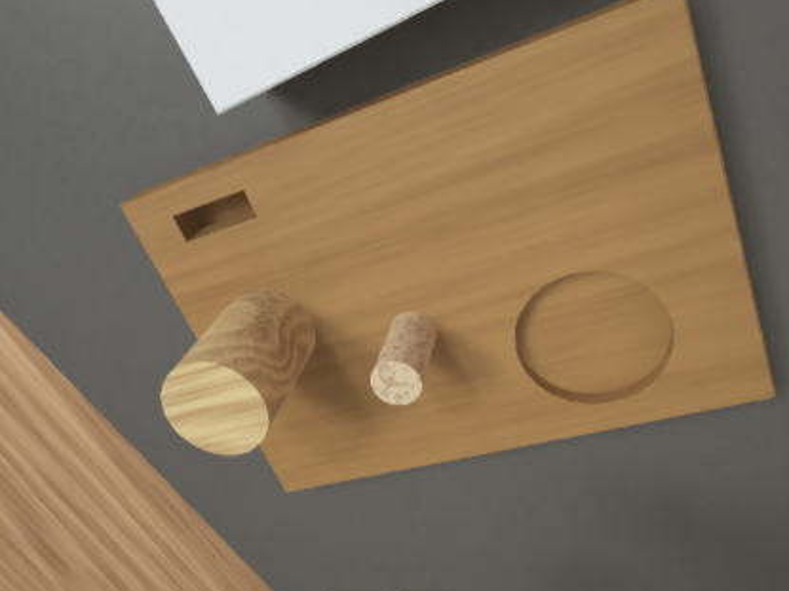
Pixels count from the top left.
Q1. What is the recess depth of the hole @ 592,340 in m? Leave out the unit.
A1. 0.004

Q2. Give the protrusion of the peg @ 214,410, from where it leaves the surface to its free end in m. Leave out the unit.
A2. 0.030

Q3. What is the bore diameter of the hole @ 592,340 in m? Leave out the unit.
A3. 0.031

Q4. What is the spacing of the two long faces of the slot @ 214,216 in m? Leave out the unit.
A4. 0.006

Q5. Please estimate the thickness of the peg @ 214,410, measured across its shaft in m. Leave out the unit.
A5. 0.021

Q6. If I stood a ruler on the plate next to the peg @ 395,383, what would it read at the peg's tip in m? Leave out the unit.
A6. 0.020

